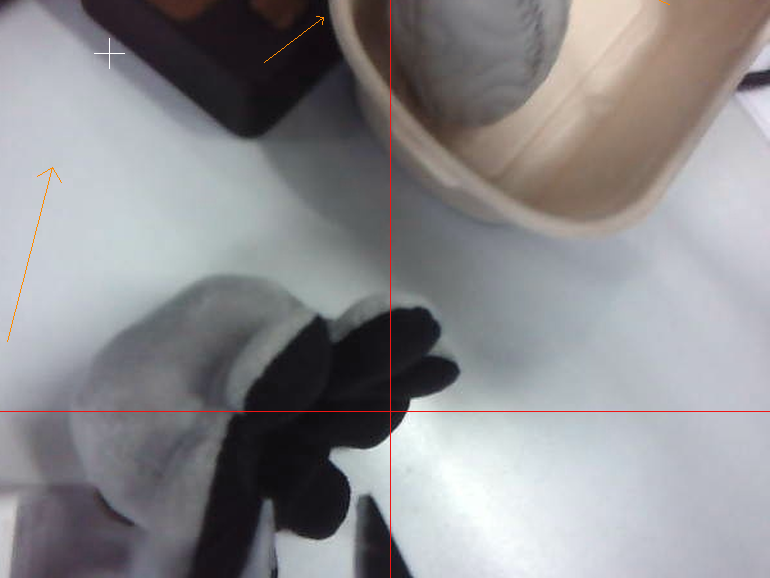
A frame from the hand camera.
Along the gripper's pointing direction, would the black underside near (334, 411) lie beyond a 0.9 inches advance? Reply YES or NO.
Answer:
YES
